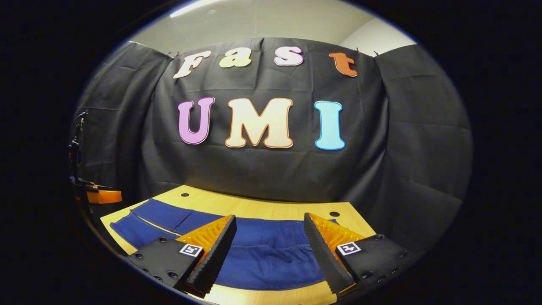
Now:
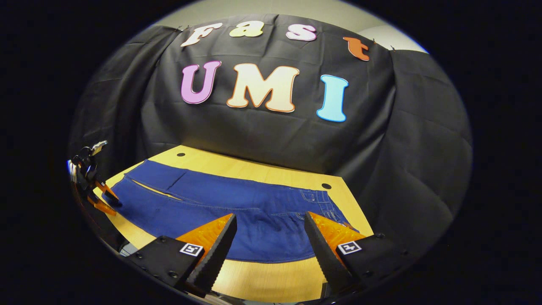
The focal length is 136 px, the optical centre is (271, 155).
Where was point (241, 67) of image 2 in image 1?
[235, 103]
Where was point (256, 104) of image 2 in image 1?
[254, 142]
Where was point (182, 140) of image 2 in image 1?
[185, 181]
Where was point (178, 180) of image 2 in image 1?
[185, 220]
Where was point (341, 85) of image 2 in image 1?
[335, 110]
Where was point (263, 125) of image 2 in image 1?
[264, 163]
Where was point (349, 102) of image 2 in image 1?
[346, 126]
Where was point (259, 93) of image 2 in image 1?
[256, 130]
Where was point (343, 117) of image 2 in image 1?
[342, 144]
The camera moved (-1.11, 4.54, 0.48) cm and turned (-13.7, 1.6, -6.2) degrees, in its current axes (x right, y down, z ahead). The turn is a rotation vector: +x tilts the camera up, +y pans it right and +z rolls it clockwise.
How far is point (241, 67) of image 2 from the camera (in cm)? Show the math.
Same point in image 1: (235, 103)
Lens distortion: too large to triangulate
Estimated depth ≈ 55.7 cm
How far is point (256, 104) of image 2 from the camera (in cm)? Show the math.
Same point in image 1: (254, 142)
Lens distortion: too large to triangulate
Estimated depth ≈ 63.4 cm
